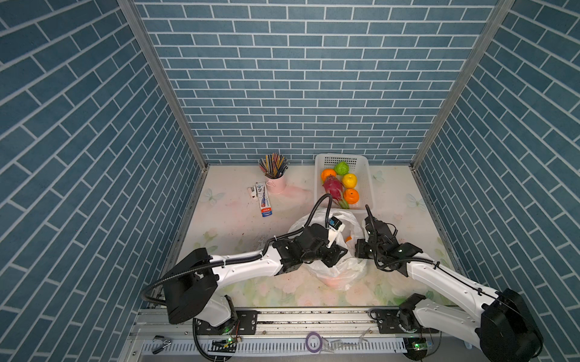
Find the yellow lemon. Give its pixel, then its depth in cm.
(349, 179), 108.0 cm
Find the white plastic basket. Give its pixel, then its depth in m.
(359, 165), 1.161 m
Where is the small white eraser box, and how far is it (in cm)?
(252, 193), 108.2 cm
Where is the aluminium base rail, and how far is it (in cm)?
(341, 336), 73.1 cm
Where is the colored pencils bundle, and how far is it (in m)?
(273, 165), 1.055 m
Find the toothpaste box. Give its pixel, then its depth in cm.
(263, 196), 107.9 cm
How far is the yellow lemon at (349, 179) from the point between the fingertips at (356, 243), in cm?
33.1
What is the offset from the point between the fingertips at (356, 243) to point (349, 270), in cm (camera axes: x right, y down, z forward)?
-4.0, 7.8, -6.9
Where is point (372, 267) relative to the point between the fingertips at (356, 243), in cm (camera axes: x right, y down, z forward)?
6.9, 9.5, 0.8
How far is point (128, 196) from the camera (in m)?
0.727
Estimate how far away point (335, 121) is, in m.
1.062
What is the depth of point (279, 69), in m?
0.873
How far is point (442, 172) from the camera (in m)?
1.051
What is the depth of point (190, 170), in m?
1.147
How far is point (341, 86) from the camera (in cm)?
93.0
